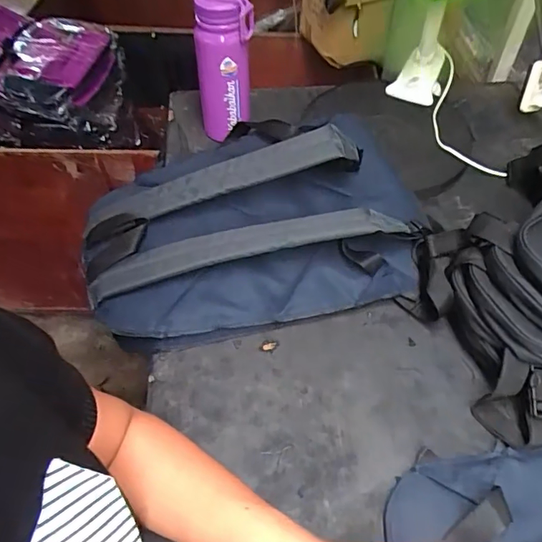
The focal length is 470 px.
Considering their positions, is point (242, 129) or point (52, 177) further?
point (52, 177)

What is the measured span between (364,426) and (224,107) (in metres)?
0.525

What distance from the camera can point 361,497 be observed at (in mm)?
445

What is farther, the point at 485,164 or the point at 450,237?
the point at 485,164

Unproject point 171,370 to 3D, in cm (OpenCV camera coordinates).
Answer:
(-11.2, 11.2, 53.0)

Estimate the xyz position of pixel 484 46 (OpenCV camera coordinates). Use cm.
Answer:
(71.2, -74.7, 158.6)

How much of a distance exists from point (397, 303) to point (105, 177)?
755mm

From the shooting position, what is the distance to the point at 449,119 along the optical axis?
0.801 m

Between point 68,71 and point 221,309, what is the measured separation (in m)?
1.001

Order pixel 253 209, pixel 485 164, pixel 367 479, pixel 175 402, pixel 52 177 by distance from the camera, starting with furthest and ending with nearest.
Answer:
pixel 52 177 → pixel 485 164 → pixel 253 209 → pixel 175 402 → pixel 367 479

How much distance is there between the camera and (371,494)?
0.446 meters

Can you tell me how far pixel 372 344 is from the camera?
0.558 m

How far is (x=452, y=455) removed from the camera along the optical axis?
47.2 cm

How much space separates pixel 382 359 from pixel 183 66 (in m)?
1.133

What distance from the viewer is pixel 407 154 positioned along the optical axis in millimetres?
743

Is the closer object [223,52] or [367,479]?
[367,479]

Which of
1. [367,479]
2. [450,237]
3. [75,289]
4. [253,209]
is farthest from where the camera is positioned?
[75,289]

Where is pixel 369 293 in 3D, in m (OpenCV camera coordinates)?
(0.122, 0.029, 0.583)

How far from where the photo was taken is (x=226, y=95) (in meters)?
0.730

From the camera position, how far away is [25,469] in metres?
0.238

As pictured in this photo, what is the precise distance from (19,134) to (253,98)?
2.424 ft

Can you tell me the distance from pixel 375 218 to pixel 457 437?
0.264 meters

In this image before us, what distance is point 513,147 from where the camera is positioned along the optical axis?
2.565 feet
